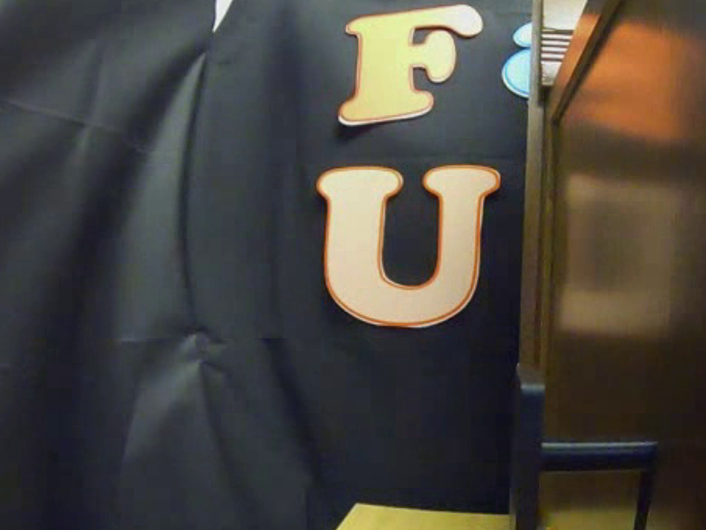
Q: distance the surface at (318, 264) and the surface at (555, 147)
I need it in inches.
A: 26 in
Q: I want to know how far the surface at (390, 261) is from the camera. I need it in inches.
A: 34 in
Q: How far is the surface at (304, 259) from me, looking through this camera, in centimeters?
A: 96 cm
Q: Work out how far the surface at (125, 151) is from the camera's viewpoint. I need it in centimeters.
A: 79 cm
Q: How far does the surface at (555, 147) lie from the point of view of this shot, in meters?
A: 0.34 m
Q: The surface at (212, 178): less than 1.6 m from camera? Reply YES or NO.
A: YES
